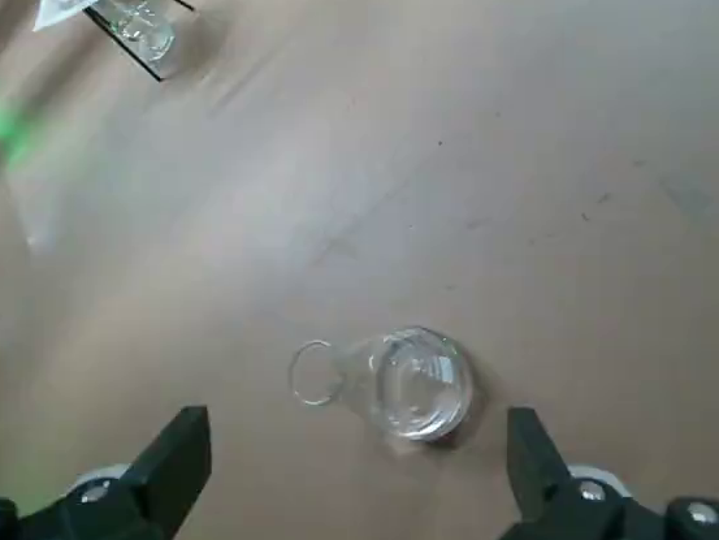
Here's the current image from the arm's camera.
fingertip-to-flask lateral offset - right: 2.3 cm
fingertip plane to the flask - 23.5 cm
